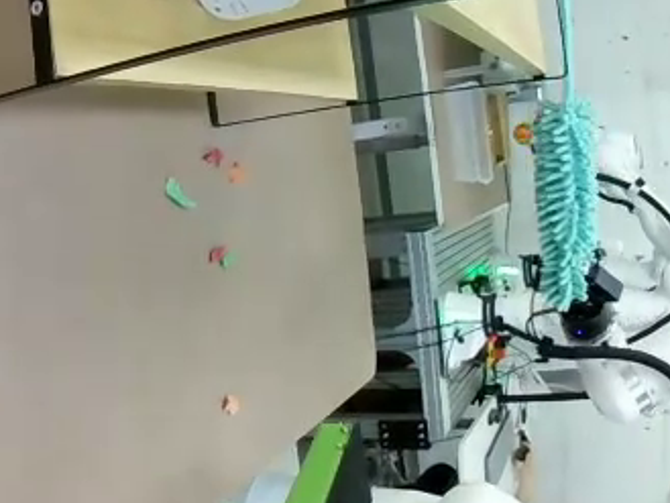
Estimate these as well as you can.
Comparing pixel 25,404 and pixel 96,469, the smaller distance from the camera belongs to pixel 25,404.
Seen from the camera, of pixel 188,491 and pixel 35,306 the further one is pixel 188,491.
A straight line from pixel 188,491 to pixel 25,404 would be 31.0 centimetres long.
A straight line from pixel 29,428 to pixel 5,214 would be 18.3 centimetres long.
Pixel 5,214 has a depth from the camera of 56.7 centimetres.
